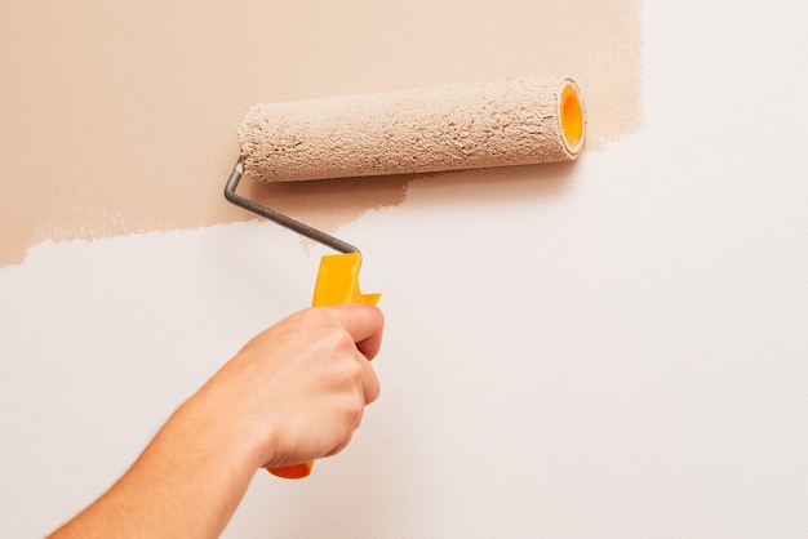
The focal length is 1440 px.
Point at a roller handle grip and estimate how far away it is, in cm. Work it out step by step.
Position in the image: (332, 294)
Opposite edges: (291, 477), (347, 253)
Size in the image = sqrt((347 - 291)**2 + (477 - 253)**2) = 231 px
Actual size ~ 12.3 cm
Distance from the camera = focal length * actual size / size in the image = 1440 * 12.3 / 231 = 76.7 cm
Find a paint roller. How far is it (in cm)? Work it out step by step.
Position in the image: (399, 151)
Opposite edges: (240, 205), (577, 89)
Size in the image = sqrt((577 - 240)**2 + (205 - 89)**2) = 356 px
Actual size ~ 20.1 cm
Distance from the camera = focal length * actual size / size in the image = 1440 * 20.1 / 356 = 81.3 cm
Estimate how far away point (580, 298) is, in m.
0.813
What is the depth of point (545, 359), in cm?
81.8
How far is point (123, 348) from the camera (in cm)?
92.6
